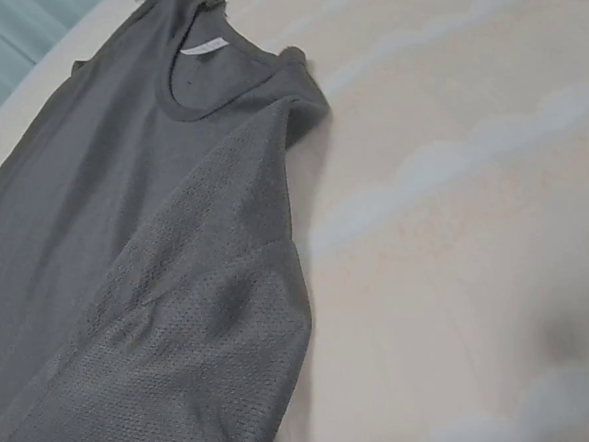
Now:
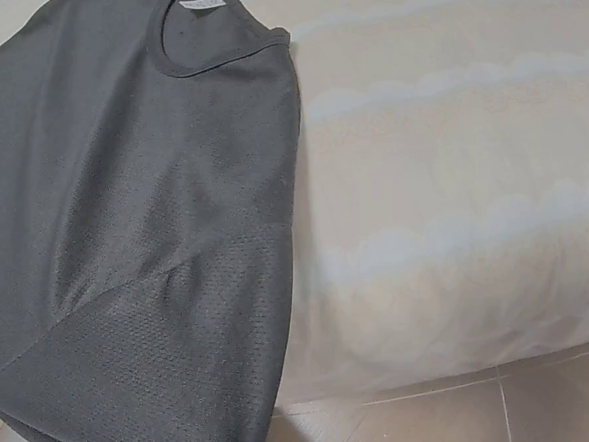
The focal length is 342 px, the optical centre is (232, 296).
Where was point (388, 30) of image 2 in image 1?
[470, 45]
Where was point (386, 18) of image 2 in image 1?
[459, 29]
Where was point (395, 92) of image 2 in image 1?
[516, 132]
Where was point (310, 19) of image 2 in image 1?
[361, 51]
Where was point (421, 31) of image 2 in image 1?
[511, 38]
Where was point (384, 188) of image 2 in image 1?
[548, 298]
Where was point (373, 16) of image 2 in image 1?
[442, 31]
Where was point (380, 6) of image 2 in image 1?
[445, 16]
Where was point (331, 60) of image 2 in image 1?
[409, 100]
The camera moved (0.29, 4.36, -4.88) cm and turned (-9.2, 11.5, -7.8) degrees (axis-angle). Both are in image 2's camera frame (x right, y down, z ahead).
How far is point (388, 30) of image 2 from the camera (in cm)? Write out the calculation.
Match in image 1: (470, 45)
Lens distortion: too large to triangulate
Depth ≈ 15.6 cm
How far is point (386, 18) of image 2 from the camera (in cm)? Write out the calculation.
Match in image 1: (459, 29)
Lens distortion: too large to triangulate
Depth ≈ 16.0 cm
